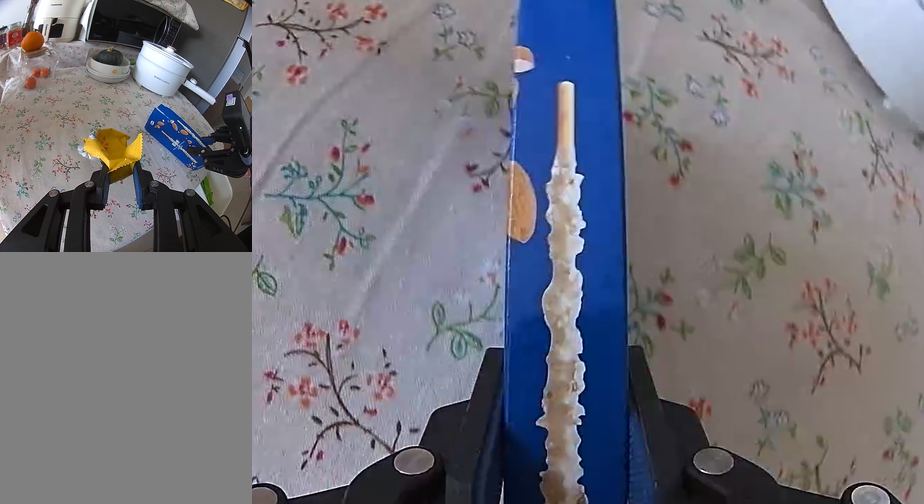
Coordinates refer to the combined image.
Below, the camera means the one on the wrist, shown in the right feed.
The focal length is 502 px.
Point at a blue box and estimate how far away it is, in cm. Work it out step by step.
Location: (565, 199)
Endpoints: (506, 296), (626, 297)
Size in pixels = √((626 − 506)² + (297 − 296)²) = 120 px
True size ≈ 2.3 cm
Depth = focal length × true size / size in pixels = 502 × 2.3 / 120 = 9.6 cm
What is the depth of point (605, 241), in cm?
9.4
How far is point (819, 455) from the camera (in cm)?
18.3
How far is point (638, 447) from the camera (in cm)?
8.6
